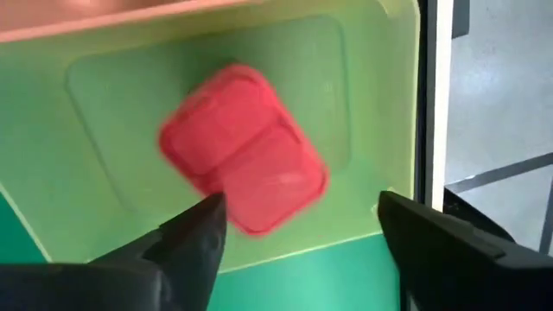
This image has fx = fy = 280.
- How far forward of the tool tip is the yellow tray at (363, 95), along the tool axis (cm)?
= 8
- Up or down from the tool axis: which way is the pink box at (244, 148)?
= up
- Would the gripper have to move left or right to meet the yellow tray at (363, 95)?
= right
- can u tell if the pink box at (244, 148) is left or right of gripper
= left
